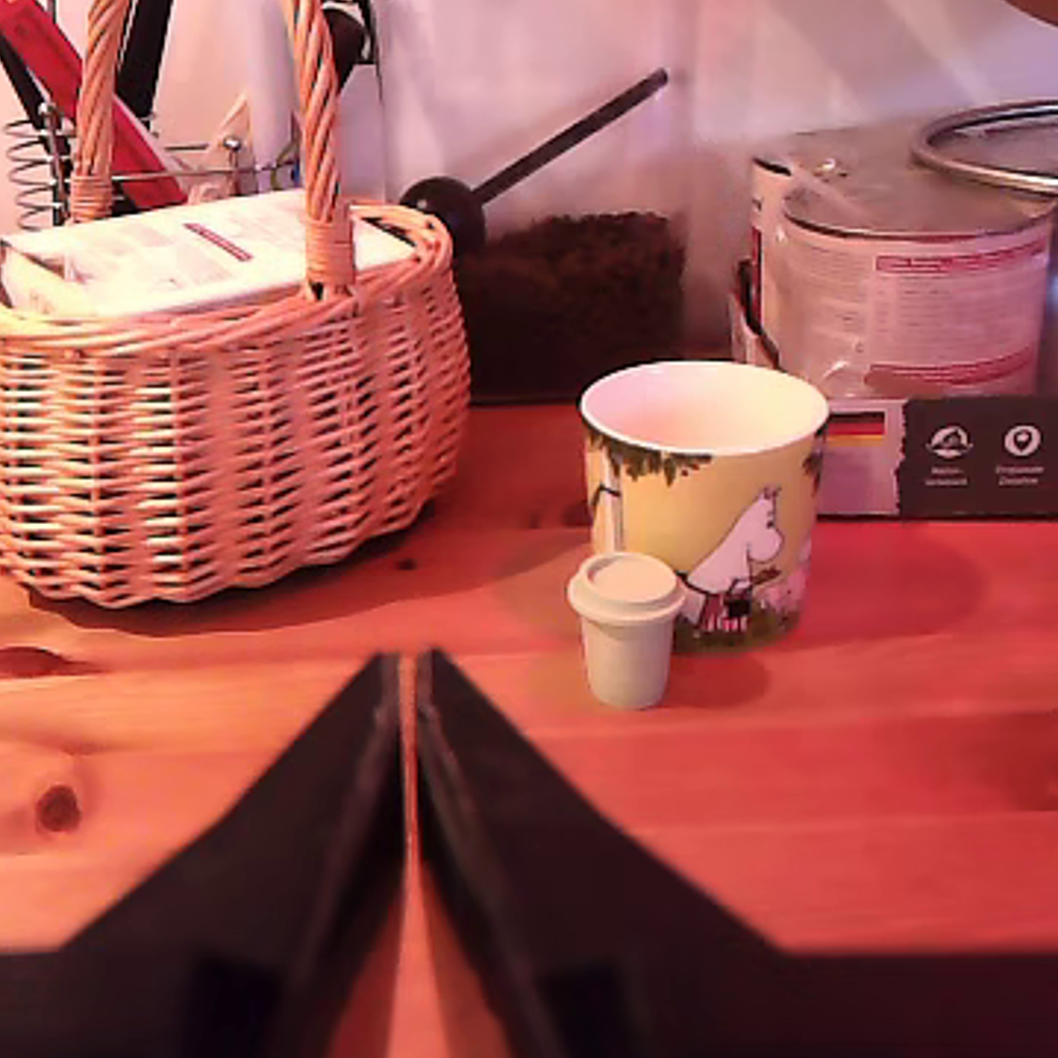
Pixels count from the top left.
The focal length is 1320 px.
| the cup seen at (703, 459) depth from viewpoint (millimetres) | 407 |
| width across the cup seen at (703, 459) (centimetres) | 7.1 |
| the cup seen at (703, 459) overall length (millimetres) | 103 |
